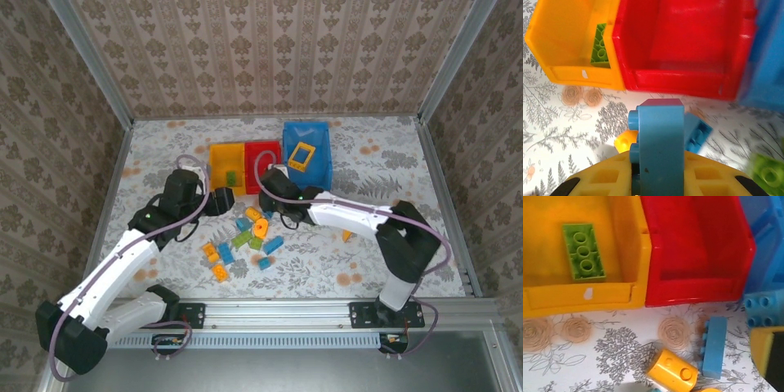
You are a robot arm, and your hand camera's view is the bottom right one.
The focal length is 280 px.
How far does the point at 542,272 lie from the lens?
0.980ft

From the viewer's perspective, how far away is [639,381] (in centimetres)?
28.5

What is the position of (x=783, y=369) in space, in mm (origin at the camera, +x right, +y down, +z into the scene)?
(88, 51, 179)

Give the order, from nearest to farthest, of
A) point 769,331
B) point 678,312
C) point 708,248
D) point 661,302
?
point 769,331, point 661,302, point 678,312, point 708,248

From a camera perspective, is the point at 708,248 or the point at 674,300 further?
the point at 708,248

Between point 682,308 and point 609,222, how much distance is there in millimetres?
134

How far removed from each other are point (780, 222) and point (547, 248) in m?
0.244

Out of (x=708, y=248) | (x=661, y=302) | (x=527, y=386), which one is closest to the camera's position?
(x=527, y=386)

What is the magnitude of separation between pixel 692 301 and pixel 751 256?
82 millimetres

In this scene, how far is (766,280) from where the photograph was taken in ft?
0.988

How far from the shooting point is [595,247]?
0.996 ft

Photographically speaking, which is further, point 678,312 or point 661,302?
point 678,312

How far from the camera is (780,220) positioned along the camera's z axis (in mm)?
281

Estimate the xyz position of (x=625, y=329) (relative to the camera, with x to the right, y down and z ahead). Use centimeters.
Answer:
(-2.9, 3.9, 30.4)

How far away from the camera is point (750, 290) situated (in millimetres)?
318

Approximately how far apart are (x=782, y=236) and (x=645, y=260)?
5.46 inches

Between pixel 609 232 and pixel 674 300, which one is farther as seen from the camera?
pixel 609 232

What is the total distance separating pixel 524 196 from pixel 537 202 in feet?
0.045

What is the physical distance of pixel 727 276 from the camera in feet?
1.100

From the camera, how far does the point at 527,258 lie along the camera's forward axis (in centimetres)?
29.9

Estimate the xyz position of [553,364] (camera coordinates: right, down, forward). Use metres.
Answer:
(-0.094, 0.067, 0.269)

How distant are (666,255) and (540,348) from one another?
17.8cm

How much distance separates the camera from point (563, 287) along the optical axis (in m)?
0.255
